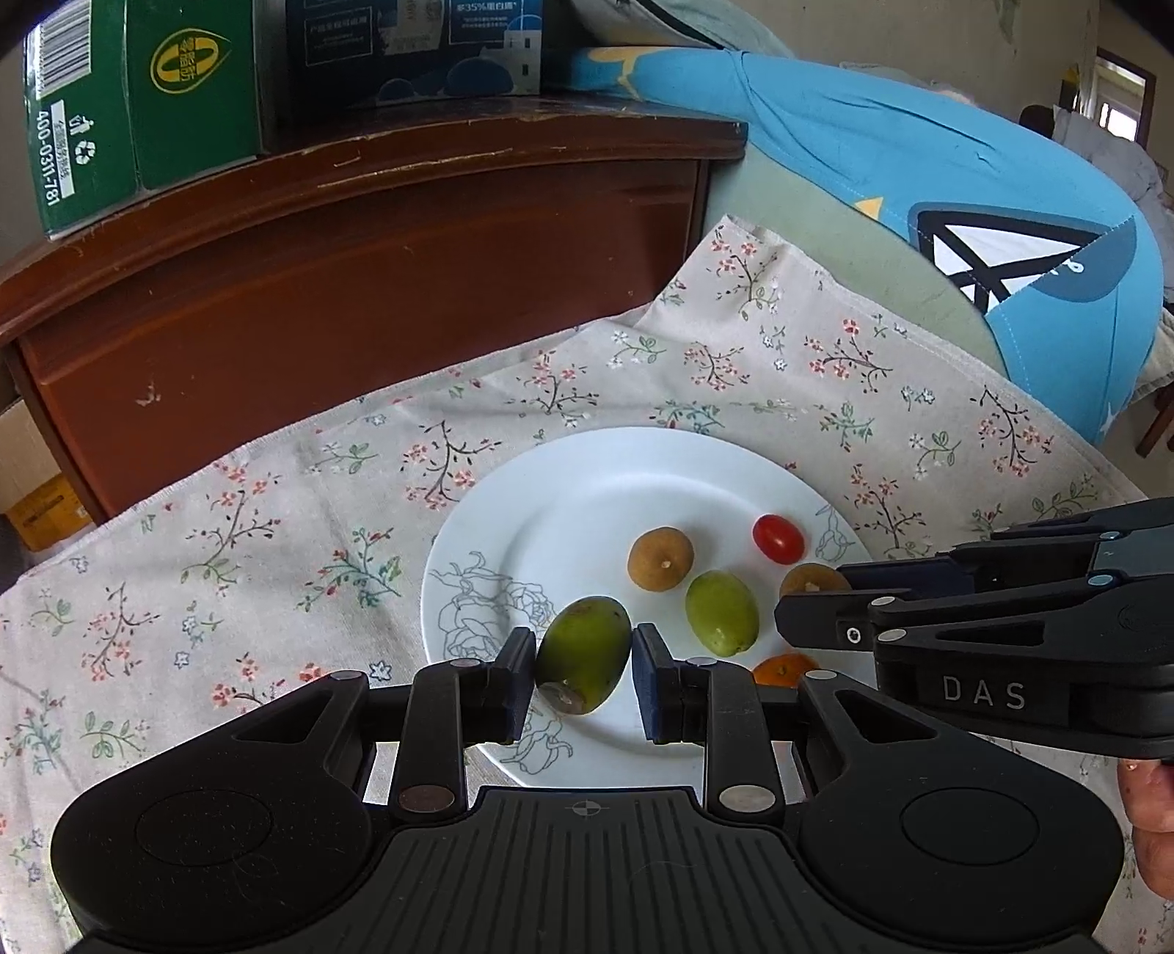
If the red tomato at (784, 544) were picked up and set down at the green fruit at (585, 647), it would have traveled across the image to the left.
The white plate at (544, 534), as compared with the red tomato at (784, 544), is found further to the left in the image.
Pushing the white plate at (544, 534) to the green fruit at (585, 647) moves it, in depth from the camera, closer
